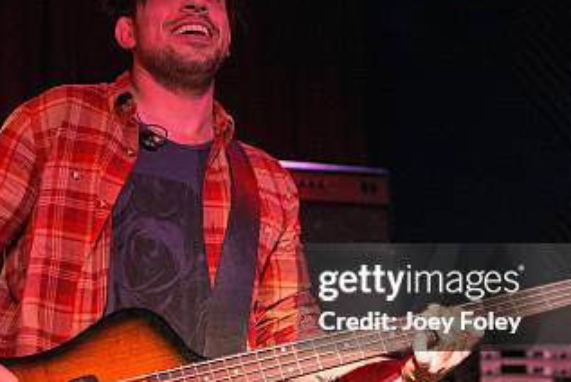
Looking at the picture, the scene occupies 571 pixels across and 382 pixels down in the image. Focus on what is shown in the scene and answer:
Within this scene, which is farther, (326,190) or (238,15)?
(326,190)

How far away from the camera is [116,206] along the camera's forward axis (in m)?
2.33

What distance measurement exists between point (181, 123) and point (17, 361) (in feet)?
2.31

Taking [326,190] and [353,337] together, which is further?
[326,190]

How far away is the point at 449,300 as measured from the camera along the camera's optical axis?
3778mm

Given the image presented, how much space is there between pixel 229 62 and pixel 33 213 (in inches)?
147

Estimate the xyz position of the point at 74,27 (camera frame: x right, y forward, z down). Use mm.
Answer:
(-1057, 5386, -820)

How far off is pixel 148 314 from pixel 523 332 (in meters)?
2.17

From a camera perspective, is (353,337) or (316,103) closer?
(353,337)

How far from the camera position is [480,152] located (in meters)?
6.04

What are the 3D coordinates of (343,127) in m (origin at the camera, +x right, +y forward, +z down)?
(0.33, 6.37, -0.37)

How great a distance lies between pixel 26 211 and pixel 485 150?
13.3 ft

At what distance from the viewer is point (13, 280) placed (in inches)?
91.1

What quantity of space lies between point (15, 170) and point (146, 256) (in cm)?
34

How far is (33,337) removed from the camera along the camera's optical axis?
7.26 feet

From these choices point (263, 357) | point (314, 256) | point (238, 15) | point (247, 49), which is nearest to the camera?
point (263, 357)

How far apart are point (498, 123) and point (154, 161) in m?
3.85

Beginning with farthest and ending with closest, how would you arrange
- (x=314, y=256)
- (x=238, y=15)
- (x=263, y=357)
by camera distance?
(x=314, y=256) → (x=238, y=15) → (x=263, y=357)

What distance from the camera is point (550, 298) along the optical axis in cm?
250

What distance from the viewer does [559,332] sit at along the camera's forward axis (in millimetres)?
3972

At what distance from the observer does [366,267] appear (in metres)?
3.80

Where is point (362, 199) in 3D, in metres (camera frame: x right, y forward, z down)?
(0.35, 4.91, 0.04)

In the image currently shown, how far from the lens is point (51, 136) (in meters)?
2.37
